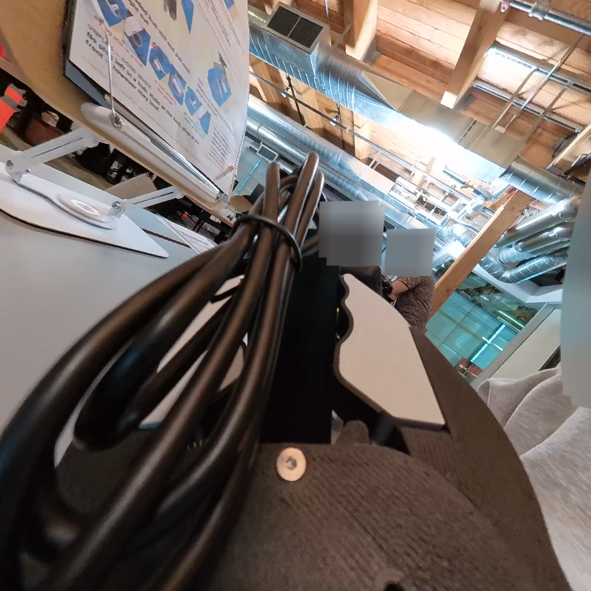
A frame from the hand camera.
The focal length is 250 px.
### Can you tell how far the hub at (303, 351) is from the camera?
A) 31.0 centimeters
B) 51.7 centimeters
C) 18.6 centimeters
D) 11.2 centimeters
D)

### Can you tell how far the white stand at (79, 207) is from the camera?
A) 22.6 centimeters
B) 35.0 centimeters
B)

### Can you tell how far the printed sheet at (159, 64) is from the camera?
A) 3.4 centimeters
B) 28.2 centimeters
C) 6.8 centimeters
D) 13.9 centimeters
B)

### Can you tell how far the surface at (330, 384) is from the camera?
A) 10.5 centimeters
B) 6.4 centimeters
A)

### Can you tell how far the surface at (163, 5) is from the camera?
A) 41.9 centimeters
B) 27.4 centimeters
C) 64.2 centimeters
B)

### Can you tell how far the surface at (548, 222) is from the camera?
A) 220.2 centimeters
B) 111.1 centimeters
A)

